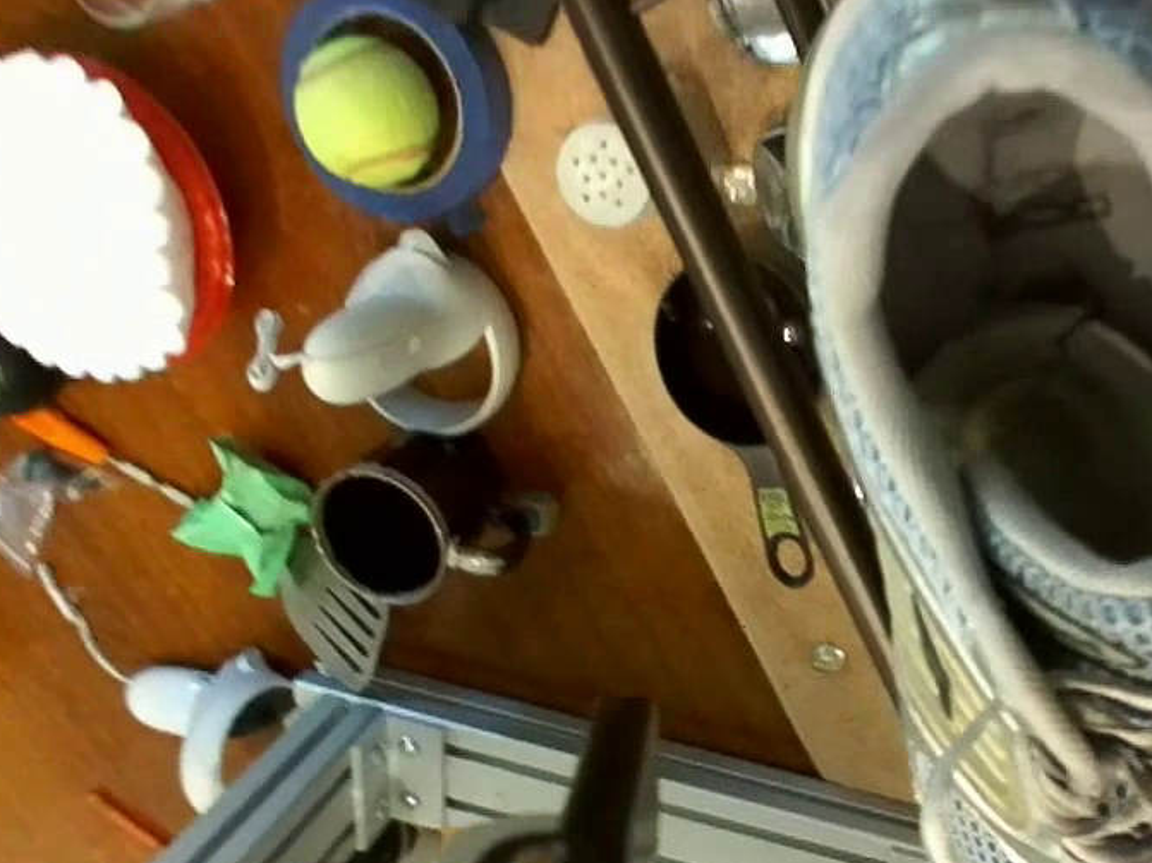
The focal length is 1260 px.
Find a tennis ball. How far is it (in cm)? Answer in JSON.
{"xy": [366, 100], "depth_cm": 56.0}
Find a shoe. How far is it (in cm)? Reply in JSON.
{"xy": [1091, 718], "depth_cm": 18.3}
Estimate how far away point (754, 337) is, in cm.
29.0
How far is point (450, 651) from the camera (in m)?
0.764
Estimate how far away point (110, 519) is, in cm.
76.8
